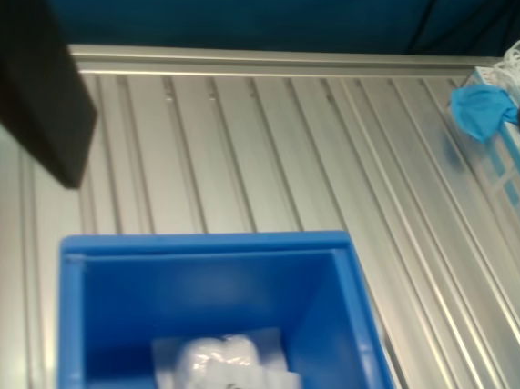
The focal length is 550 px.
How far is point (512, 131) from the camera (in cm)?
51.5
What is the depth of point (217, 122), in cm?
50.3
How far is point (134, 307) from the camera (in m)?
0.318
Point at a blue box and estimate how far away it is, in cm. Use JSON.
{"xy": [134, 290], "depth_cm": 30.1}
